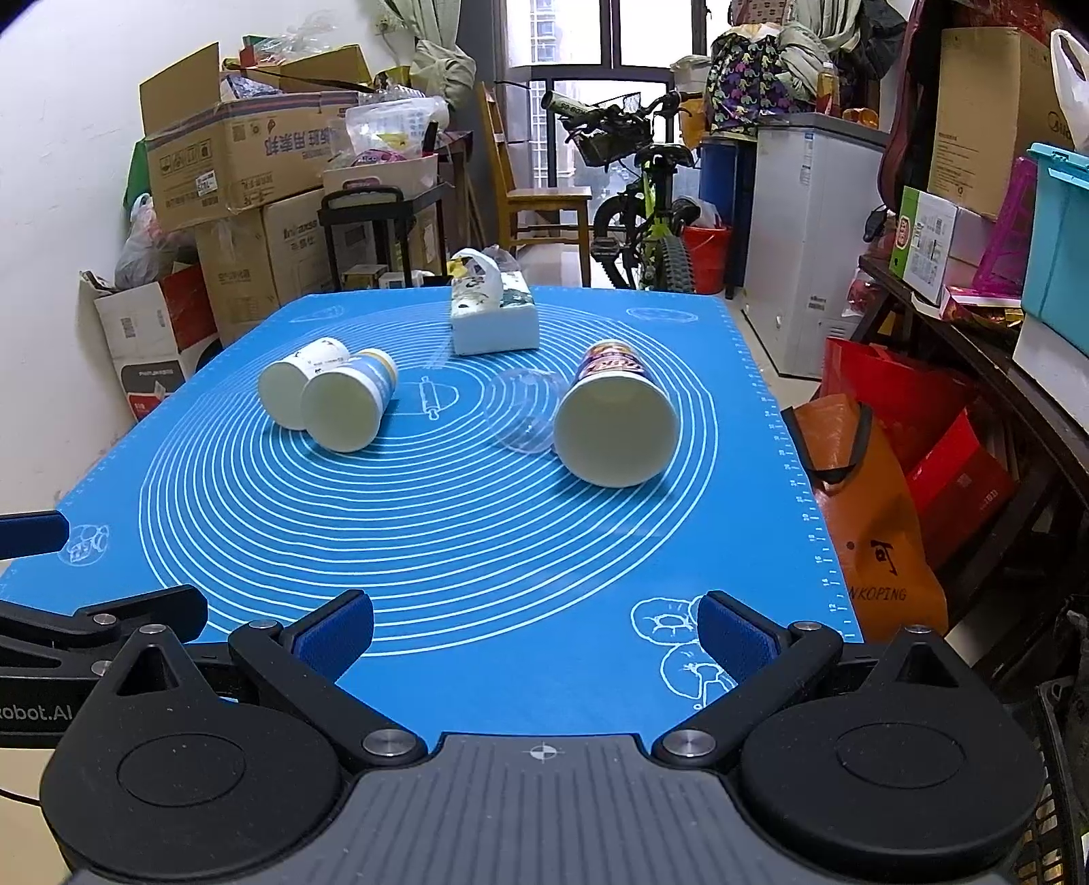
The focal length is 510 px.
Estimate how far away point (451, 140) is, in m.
1.361
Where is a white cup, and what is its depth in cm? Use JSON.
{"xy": [281, 382], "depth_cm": 37.9}
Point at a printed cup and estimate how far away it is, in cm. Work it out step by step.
Location: (618, 428)
Edge pixels: (567, 392), (676, 447)
Size in the image = √((676 − 567)² + (447 − 392)²) = 122 px
True size ≈ 7.7 cm
Depth = focal length × true size / size in the image = 510 × 7.7 / 122 = 32.2 cm
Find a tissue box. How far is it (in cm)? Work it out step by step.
Location: (485, 324)
Edge pixels: (451, 317), (536, 309)
Size in the image = √((536 − 451)² + (317 − 309)²) = 85 px
True size ≈ 8.5 cm
Depth = focal length × true size / size in the image = 510 × 8.5 / 85 = 51.0 cm
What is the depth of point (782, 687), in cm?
6.8
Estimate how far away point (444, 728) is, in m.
0.206
